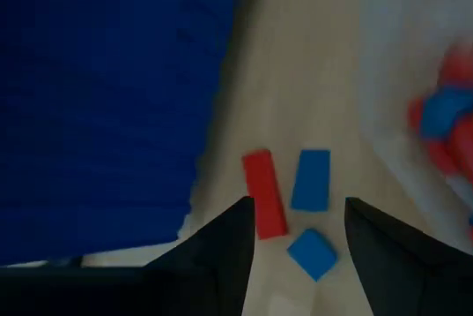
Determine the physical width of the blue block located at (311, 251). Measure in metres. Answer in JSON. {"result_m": 0.04}
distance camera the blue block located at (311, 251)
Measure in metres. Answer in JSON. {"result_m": 0.26}
